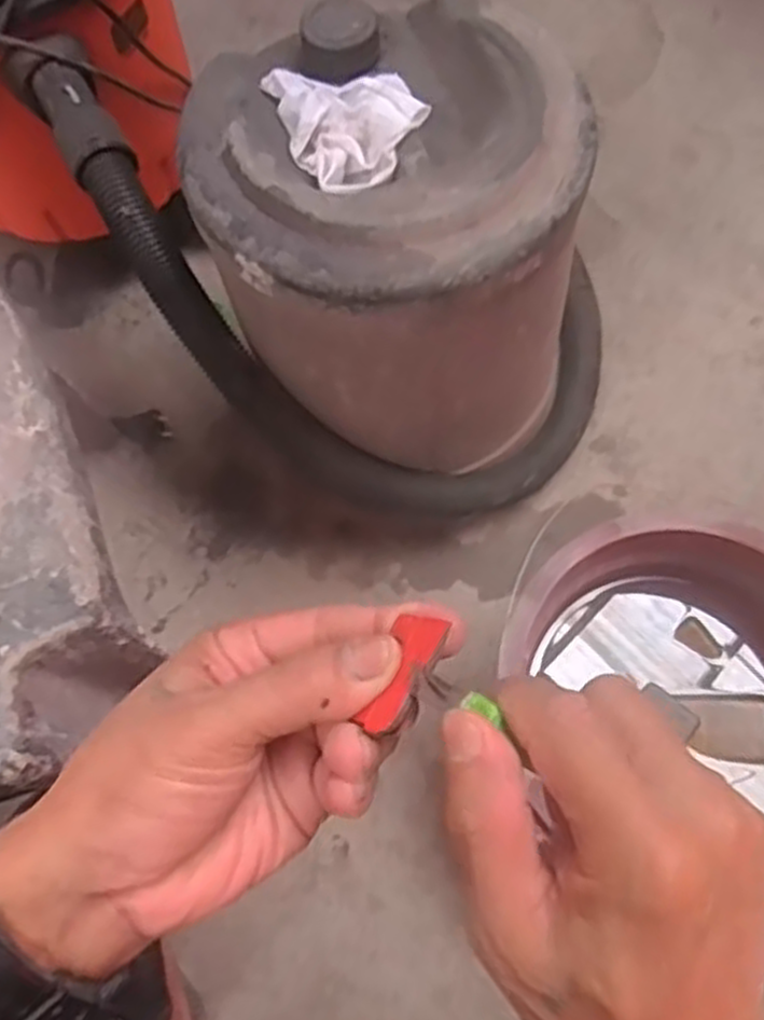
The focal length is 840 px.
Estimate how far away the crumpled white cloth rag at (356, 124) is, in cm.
60.5
